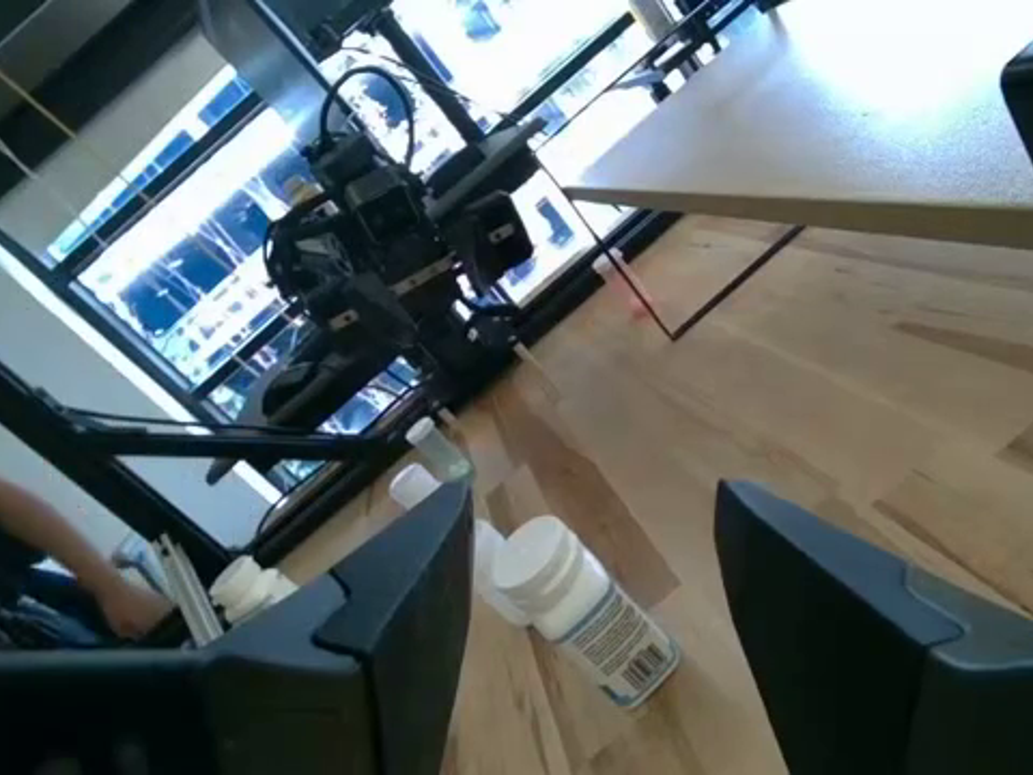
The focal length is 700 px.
Suppose the camera sits at the origin with axes x right, y down, z forward. Where, in mm, is the small bottle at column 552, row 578?

(6, 77, 282)

